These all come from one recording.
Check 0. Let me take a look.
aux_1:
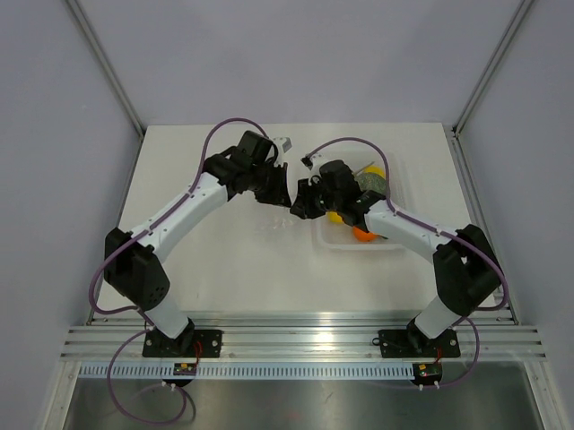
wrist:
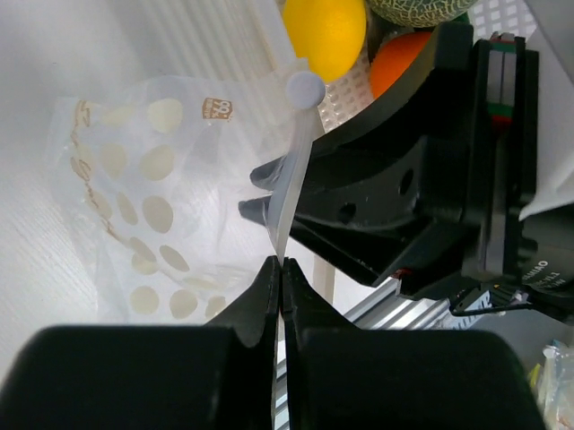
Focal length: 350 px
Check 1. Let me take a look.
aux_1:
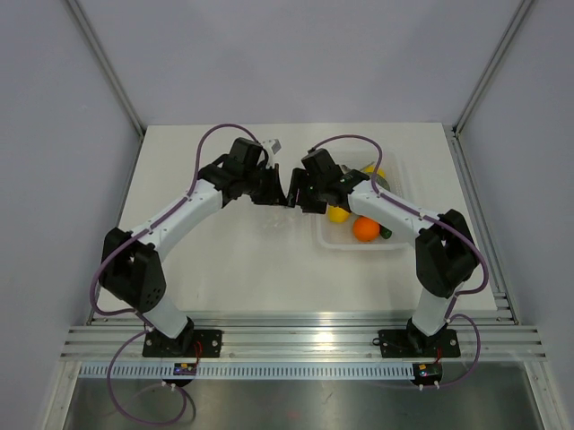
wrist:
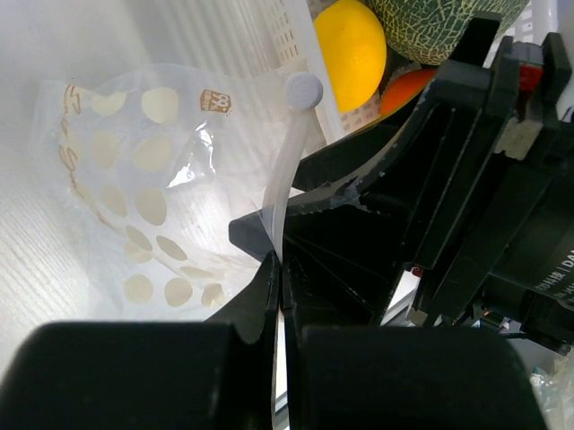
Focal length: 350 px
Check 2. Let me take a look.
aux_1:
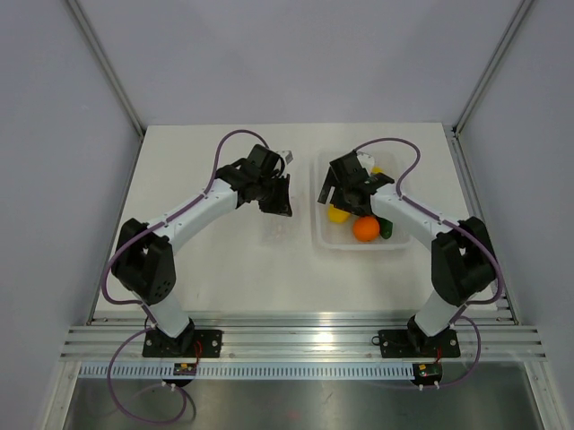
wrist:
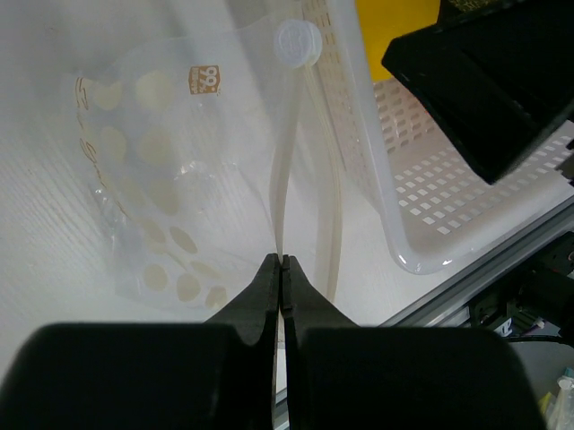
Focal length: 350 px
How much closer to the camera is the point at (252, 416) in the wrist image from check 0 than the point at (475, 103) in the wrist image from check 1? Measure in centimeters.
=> 2.2 cm
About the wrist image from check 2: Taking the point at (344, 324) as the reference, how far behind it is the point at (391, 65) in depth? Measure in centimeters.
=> approximately 8.1 cm
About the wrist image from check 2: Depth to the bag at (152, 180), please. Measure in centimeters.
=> approximately 24.2 cm
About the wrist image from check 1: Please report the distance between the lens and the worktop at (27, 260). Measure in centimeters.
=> approximately 24.1 cm
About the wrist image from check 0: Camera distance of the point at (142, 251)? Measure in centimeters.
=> approximately 28.3 cm
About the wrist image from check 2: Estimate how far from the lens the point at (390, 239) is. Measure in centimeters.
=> approximately 21.2 cm
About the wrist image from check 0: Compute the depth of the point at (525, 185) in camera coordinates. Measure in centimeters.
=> approximately 8.4 cm
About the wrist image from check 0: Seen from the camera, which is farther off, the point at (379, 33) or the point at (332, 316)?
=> the point at (379, 33)
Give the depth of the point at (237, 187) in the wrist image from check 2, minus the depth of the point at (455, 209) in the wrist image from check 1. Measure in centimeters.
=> 17.4 cm
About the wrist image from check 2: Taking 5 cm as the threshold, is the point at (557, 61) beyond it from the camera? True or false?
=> true
